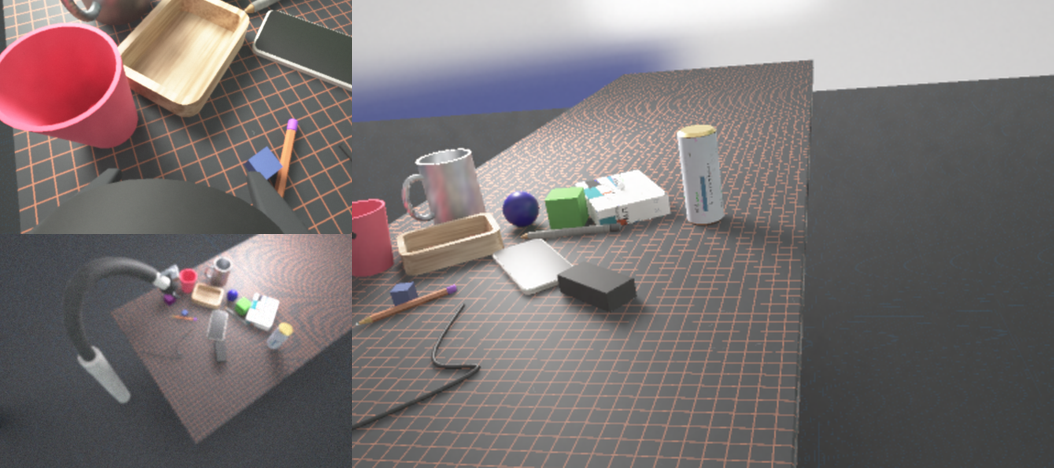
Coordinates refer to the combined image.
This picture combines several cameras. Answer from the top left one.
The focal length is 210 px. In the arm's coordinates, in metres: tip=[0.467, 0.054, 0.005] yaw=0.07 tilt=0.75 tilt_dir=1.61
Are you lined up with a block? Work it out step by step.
Block: at (264, 163)
Where the gripper would land if lowered straight down: (189, 187)
Error right in the picture: about 0.061 m
Error up in the picture: about 0.019 m
Picture right, in the arm's axes = (cos(yaw), sin(yaw)) = (cos(0.07), sin(0.07)) = (0.998, 0.070)
Picture up, in the arm's axes = (-sin(yaw), cos(yaw)) = (-0.070, 0.998)
Move = error right * picture right + error up * picture up = 0.061 * (0.998, 0.070) + 0.019 * (-0.070, 0.998) = (0.060, 0.023) m
New position = tip + move = (0.467, 0.054) + (0.060, 0.023) = (0.527, 0.077) m
Distance to move = sqrt(0.060^2 + 0.023^2) = 0.064 m
Lined up (within 0.02 m)? 0.064 >= 0.02, so no
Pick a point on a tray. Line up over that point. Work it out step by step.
Tray: at (183, 49)
Where the gripper would land if lowered straight down: (189, 187)
Error right in the picture: about -0.015 m
Error up in the picture: about 0.147 m
Picture right, in the arm's axes = (cos(yaw), sin(yaw)) = (cos(0.07), sin(0.07)) = (0.998, 0.070)
Picture up, in the arm's axes = (-sin(yaw), cos(yaw)) = (-0.070, 0.998)
Move = error right * picture right + error up * picture up = -0.015 * (0.998, 0.070) + 0.147 * (-0.070, 0.998) = (-0.025, 0.146) m
New position = tip + move = (0.467, 0.054) + (-0.025, 0.146) = (0.442, 0.200) m
Distance to move = sqrt((-0.025)^2 + 0.146^2) = 0.148 m
Already lined up (within 0.02 m)? 0.148 >= 0.02, so no
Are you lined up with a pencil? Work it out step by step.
Pencil: at (286, 157)
Where the gripper would land if lowered straight down: (189, 187)
Error right in the picture: about 0.086 m
Error up in the picture: about 0.027 m
Picture right, in the arm's axes = (cos(yaw), sin(yaw)) = (cos(0.07), sin(0.07)) = (0.998, 0.070)
Picture up, in the arm's axes = (-sin(yaw), cos(yaw)) = (-0.070, 0.998)
Move = error right * picture right + error up * picture up = 0.086 * (0.998, 0.070) + 0.027 * (-0.070, 0.998) = (0.084, 0.033) m
New position = tip + move = (0.467, 0.054) + (0.084, 0.033) = (0.551, 0.087) m
Distance to move = sqrt(0.084^2 + 0.033^2) = 0.090 m
Lined up (within 0.02 m)? 0.090 >= 0.02, so no
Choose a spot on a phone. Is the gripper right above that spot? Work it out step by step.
Phone: at (323, 54)
Where the gripper would land if lowered straight down: (189, 187)
Error right in the picture: about 0.143 m
Error up in the picture: about 0.144 m
Picture right, in the arm's axes = (cos(yaw), sin(yaw)) = (cos(0.07), sin(0.07)) = (0.998, 0.070)
Picture up, in the arm's axes = (-sin(yaw), cos(yaw)) = (-0.070, 0.998)
Move = error right * picture right + error up * picture up = 0.143 * (0.998, 0.070) + 0.144 * (-0.070, 0.998) = (0.133, 0.154) m
New position = tip + move = (0.467, 0.054) + (0.133, 0.154) = (0.600, 0.208) m
Distance to move = sqrt(0.133^2 + 0.154^2) = 0.203 m
Lined up (within 0.02 m)? 0.203 >= 0.02, so no
